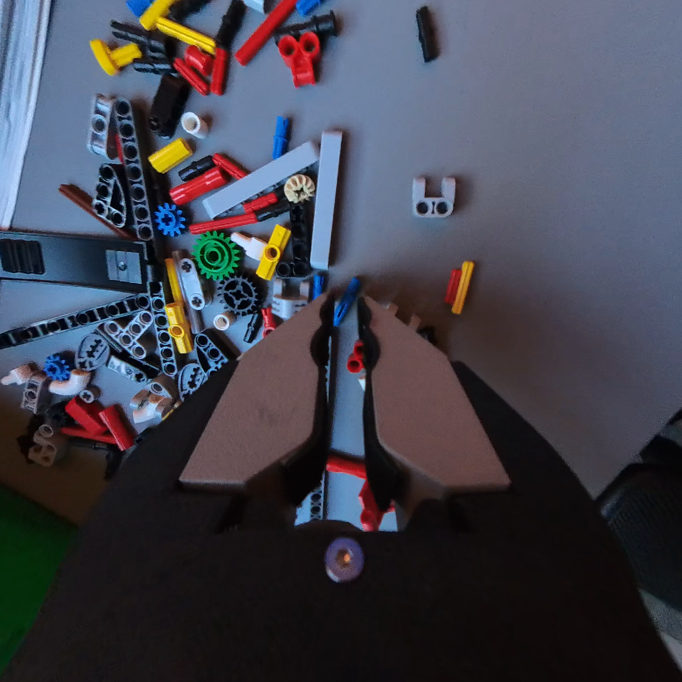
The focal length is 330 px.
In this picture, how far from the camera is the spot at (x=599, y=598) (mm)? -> 50 mm
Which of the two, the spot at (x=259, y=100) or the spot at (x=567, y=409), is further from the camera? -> The spot at (x=567, y=409)
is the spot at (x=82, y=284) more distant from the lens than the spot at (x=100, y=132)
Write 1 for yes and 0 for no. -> 1
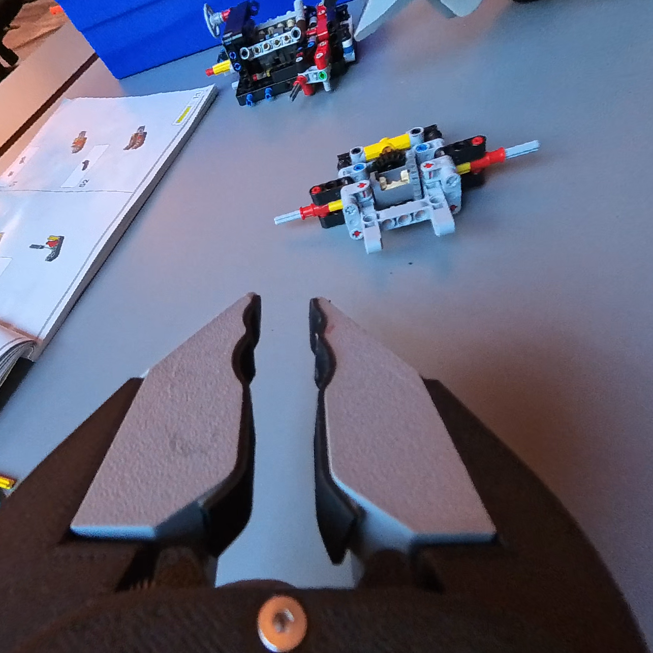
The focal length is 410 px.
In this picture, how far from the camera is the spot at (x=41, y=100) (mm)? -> 459 mm
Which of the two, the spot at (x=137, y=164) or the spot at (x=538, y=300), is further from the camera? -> The spot at (x=137, y=164)
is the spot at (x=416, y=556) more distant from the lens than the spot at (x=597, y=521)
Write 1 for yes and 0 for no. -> 0
